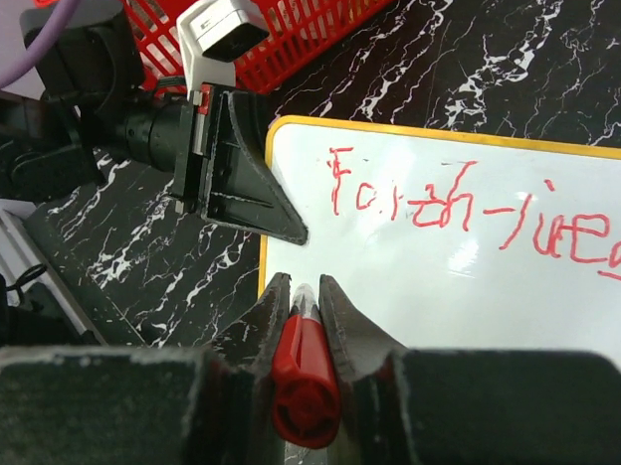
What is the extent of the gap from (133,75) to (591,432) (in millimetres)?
331

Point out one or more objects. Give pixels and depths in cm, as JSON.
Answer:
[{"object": "red marker", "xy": [306, 376], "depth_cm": 7.3}]

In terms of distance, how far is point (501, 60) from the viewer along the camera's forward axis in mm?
460

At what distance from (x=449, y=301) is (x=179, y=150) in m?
0.219

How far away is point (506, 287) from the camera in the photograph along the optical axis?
245 mm

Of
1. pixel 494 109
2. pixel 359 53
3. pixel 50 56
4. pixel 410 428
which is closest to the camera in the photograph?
pixel 410 428

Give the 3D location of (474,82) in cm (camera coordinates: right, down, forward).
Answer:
(19.3, -17.6, 45.7)

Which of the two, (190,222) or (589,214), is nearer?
(589,214)

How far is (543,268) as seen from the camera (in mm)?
233

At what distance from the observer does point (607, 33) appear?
429 millimetres

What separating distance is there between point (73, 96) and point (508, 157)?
0.296 meters

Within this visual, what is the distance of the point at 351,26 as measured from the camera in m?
0.553

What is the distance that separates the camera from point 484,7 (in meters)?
0.507

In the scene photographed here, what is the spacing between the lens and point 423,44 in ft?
1.682

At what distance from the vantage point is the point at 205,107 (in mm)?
275

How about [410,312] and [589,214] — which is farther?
[410,312]

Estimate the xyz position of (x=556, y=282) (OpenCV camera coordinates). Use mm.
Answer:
(149, 30, 232)

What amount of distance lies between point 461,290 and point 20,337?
1.457ft
